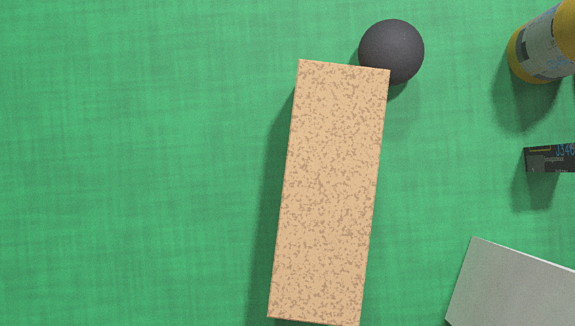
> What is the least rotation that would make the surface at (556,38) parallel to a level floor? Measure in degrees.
89°
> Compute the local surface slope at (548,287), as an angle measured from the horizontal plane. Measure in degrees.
90°
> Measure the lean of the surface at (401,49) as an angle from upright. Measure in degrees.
80°
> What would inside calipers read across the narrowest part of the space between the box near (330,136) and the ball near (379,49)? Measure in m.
0.004 m
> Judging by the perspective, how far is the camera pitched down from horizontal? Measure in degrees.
89°
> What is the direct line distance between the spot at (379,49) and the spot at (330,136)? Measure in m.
0.079 m
